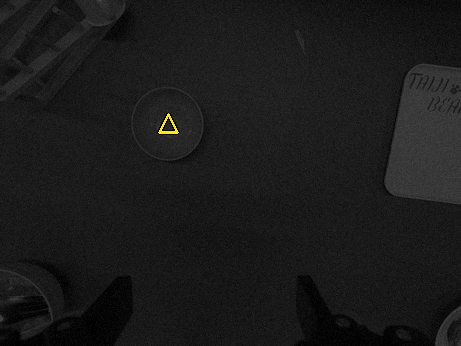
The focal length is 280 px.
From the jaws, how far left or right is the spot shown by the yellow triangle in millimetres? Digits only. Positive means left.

+118

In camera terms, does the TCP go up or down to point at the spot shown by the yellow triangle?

up

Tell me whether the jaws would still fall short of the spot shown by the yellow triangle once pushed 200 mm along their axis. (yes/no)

yes

